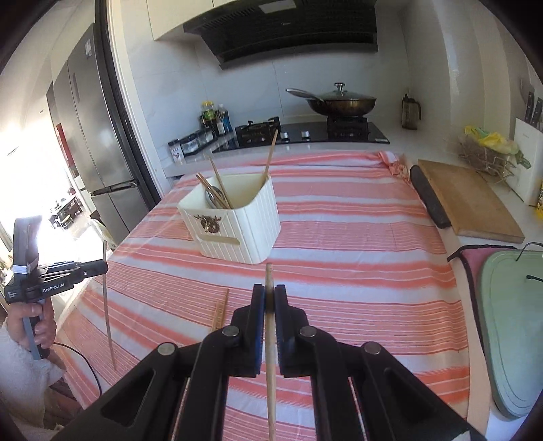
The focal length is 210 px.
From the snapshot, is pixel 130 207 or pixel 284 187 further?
pixel 130 207

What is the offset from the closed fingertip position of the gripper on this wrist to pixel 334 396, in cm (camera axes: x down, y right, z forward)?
(0.8, 1.7, -8.7)

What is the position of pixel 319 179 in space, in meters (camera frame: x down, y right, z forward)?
(-0.160, 0.150, 0.584)

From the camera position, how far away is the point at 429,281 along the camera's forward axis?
25.6cm

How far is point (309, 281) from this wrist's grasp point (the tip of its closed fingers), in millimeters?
216

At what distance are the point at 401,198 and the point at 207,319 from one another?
0.511 m

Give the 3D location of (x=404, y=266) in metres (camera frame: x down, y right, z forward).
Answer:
(0.055, 0.233, 0.298)

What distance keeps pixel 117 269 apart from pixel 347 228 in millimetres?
580

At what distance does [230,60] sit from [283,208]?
101.2cm

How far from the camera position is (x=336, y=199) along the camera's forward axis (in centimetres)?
49.0

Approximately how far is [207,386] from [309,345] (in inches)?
1.55

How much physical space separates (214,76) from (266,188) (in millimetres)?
1181

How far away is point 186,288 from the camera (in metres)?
0.367

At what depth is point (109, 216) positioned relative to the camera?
4.208ft

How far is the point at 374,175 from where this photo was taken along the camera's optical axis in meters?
0.552

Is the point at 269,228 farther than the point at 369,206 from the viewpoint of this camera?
No

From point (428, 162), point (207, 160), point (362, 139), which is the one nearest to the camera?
point (428, 162)

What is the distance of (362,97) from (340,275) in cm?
74.6

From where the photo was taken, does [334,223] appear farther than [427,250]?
Yes

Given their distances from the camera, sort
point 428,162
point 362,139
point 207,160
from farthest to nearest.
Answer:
point 207,160, point 362,139, point 428,162

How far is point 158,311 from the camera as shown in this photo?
1.085ft

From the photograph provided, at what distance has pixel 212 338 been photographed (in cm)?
6.9

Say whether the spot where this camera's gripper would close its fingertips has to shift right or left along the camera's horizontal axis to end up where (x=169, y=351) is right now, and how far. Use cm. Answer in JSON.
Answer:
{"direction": "left", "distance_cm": 3.6}

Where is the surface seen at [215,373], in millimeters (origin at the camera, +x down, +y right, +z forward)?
(42, -16, 52)

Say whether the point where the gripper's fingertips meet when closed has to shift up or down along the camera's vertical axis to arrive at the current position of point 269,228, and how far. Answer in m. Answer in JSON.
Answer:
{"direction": "up", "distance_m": 0.048}

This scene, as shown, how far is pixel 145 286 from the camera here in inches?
15.24

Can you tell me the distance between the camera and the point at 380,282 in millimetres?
293
